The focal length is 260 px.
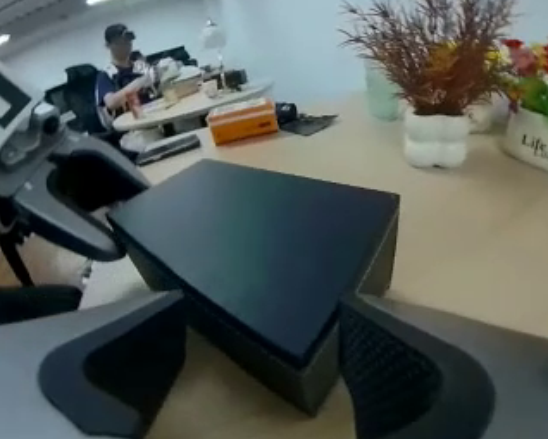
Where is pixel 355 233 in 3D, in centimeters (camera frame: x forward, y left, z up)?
(12.7, -4.0, -0.7)

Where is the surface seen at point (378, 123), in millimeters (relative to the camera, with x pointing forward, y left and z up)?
(530, -236, 209)

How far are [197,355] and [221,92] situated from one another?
1296 millimetres

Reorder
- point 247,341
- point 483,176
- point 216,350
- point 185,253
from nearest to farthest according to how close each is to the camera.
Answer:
point 247,341 < point 185,253 < point 216,350 < point 483,176

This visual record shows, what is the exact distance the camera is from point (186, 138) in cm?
65.1

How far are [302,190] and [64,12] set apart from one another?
573.8cm

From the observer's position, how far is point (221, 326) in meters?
0.128

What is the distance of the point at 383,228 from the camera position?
0.416 ft

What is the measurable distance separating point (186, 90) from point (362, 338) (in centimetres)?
165.3

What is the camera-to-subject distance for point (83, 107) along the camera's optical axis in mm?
1622

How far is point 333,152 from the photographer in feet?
1.489

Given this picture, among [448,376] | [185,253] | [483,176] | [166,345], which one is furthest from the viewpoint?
[483,176]

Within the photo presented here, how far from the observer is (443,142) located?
0.316m

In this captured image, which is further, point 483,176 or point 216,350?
point 483,176

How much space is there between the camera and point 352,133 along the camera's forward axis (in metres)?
0.510

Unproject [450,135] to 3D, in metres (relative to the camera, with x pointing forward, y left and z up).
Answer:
(0.305, -0.244, 0.107)

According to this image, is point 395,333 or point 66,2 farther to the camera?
point 66,2

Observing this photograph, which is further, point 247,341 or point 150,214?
point 150,214

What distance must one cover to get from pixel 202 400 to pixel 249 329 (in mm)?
108

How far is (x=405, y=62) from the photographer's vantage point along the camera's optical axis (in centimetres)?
26.6

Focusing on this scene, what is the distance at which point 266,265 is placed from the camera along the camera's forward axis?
0.123 meters

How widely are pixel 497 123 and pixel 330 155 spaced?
1.162ft

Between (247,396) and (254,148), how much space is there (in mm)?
456
